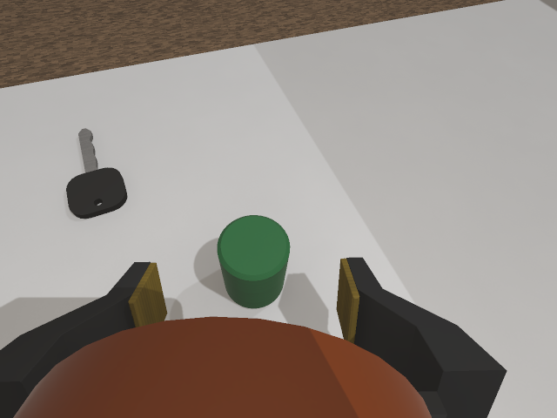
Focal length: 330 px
[request] Would you say the cylinder located at column 253, row 259 lies more than 6.5 centimeters from where the camera is? (Y/N)
[reply] Y
[request] point column 552, row 392 vs the key located at column 94, row 185, which is further away
[reply] key located at column 94, row 185
[request] How far away does point column 544, row 246 sit from the point where this was shot (cm)? Digits only.
[reply] 16.2
[request] Camera-wise, point column 367, row 336 or point column 332, row 317, which is closer?
[reply] point column 367, row 336
[request] Please tell me the depth of point column 513, row 318 as seen from the camera. (Unit: cm) Digits only.
[reply] 14.2
[request] Compare point column 465, row 180 with point column 301, row 28: which one is closer to the camera?
[reply] point column 465, row 180
[request] Distance, the cylinder located at column 253, row 259 to the key located at column 94, row 185 (cm)? Digits only.
[reply] 10.2
